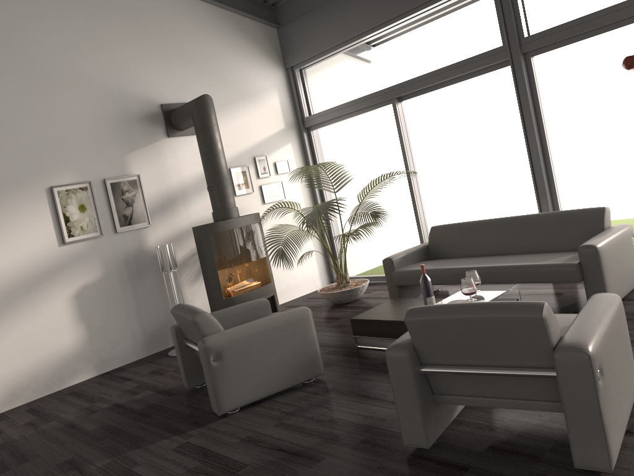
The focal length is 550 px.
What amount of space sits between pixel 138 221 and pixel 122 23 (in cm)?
219

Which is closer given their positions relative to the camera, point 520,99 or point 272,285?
point 520,99

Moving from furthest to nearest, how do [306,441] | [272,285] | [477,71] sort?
1. [272,285]
2. [477,71]
3. [306,441]

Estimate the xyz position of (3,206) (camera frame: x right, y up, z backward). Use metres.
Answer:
(-2.90, 0.10, -5.07)

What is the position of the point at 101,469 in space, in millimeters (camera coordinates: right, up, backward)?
(-1278, -1499, -3258)

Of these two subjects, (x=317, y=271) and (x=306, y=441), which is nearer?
(x=306, y=441)

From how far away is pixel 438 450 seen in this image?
105 inches

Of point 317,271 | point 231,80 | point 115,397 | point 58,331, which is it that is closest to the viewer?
point 115,397

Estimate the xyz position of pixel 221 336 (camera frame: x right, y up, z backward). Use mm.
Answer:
(-640, -798, -3669)

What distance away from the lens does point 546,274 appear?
428 cm

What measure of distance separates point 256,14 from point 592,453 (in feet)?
21.7

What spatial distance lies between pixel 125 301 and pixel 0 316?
116 centimetres

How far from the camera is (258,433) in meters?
3.29

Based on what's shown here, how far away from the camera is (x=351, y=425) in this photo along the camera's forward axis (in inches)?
123

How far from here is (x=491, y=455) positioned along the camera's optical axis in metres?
2.52

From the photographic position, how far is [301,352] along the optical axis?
12.8 feet

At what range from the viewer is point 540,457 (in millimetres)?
2414

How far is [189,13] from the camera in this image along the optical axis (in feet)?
21.8

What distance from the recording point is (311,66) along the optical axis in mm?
7489

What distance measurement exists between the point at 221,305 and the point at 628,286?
3.78m

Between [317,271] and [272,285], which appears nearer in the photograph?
[272,285]

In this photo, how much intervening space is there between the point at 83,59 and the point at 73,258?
2.07m

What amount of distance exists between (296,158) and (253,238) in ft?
6.17
